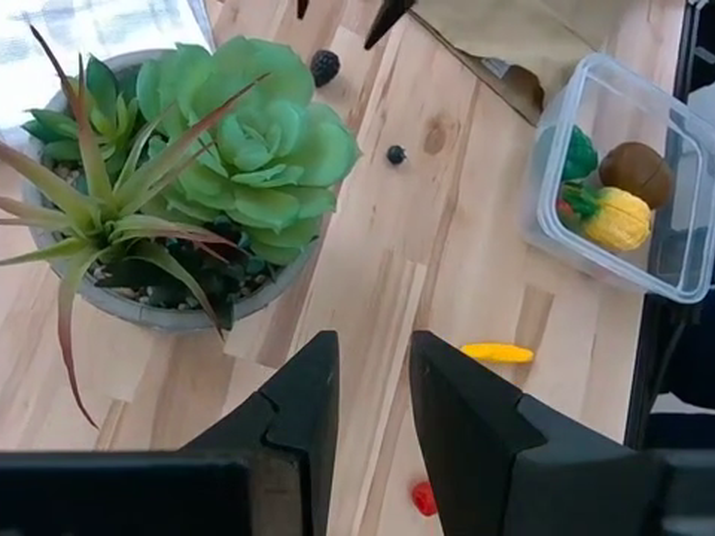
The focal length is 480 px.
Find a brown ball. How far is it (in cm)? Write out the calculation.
Position in the image: (635, 168)
Edge pixels: (607, 156), (673, 188)
Size in the image = √((673 − 607)² + (188 − 156)²) = 73 px
True size ≈ 6.4 cm
Depth = focal length × true size ÷ size in the image = 480 × 6.4 ÷ 73 = 42.1 cm
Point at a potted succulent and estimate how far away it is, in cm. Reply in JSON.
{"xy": [183, 163], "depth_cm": 16.7}
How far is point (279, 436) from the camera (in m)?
0.061
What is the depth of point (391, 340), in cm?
37.1
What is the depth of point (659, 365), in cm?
44.6
